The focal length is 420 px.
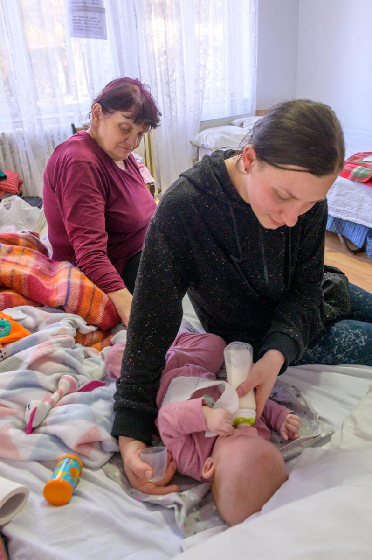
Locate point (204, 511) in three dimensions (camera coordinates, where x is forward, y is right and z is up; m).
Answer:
(0.79, 0.03, -0.44)

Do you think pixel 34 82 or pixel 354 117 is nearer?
pixel 34 82

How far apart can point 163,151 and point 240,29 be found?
1370 mm

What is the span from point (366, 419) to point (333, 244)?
2.37 meters

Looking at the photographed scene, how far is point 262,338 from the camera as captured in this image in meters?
1.12

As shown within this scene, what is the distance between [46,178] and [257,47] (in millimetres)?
3376

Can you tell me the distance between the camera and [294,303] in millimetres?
1041

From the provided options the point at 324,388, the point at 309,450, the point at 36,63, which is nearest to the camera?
the point at 309,450

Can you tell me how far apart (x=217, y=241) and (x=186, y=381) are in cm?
33

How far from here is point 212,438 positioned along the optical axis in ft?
2.85

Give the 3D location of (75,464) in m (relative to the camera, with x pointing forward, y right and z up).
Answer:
(0.83, -0.22, -0.37)

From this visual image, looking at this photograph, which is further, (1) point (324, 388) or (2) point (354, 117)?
(2) point (354, 117)

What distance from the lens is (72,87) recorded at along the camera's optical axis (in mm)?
3012

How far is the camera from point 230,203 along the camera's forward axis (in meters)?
0.94

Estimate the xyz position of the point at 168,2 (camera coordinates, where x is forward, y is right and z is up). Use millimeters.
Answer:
(3357, -145, 2233)

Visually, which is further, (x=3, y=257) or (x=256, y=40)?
(x=256, y=40)

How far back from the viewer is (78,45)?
2.97m

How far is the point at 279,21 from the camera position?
165 inches

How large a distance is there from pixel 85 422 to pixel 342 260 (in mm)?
2313

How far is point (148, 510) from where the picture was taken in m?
0.79

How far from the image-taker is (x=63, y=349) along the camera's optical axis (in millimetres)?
1103

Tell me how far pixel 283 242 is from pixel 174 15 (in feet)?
10.5

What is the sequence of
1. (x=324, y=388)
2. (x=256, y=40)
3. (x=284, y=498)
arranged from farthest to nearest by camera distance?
(x=256, y=40), (x=324, y=388), (x=284, y=498)
